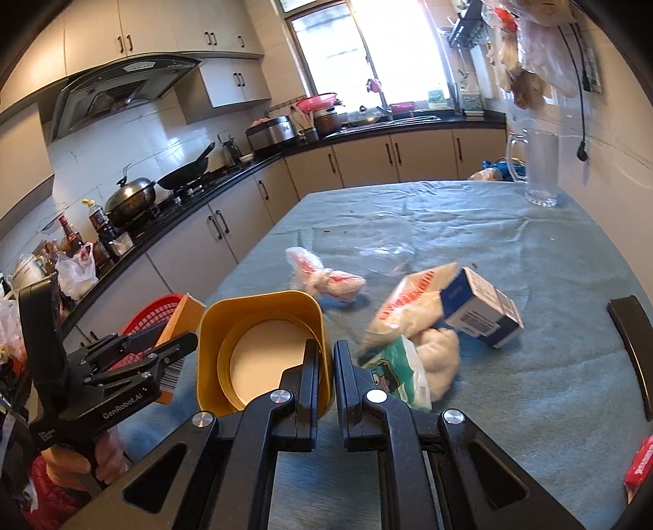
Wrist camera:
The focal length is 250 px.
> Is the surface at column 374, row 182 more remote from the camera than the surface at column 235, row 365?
yep
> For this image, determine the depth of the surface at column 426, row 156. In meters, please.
1.226 metres
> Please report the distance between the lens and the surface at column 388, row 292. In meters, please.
0.289 metres
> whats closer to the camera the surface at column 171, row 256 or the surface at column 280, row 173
the surface at column 171, row 256
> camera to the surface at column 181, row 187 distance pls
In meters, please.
1.198 metres
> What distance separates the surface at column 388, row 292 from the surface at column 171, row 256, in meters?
0.909 metres
